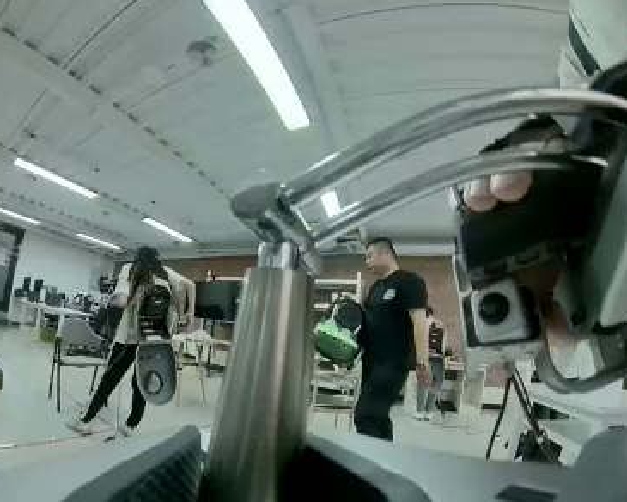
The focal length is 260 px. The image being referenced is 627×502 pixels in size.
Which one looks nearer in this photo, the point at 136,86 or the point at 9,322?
the point at 136,86

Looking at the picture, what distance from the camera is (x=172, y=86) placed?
1915 mm

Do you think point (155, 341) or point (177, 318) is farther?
point (177, 318)

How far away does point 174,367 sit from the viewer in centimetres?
139.7

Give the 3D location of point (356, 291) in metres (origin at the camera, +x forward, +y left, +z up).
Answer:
(4.318, -0.711, -0.645)

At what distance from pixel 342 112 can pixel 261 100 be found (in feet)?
2.35

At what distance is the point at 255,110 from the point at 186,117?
69.7 centimetres

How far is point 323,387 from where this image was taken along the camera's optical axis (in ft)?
13.05

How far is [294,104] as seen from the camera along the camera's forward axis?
5.923ft

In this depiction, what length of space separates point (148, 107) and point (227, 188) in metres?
1.70

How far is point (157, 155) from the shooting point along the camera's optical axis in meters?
2.56

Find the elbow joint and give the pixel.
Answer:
(272, 208)

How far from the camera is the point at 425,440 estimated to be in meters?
2.29

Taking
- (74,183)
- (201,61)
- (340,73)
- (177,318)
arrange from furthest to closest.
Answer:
(74,183) → (340,73) → (177,318) → (201,61)

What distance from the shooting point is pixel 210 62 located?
1.38m

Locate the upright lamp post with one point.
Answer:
(251, 425)

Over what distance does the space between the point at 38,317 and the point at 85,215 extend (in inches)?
90.54

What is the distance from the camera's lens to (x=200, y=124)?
2.42 meters

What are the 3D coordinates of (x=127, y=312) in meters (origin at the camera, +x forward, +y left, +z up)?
(1.346, 1.181, -0.374)
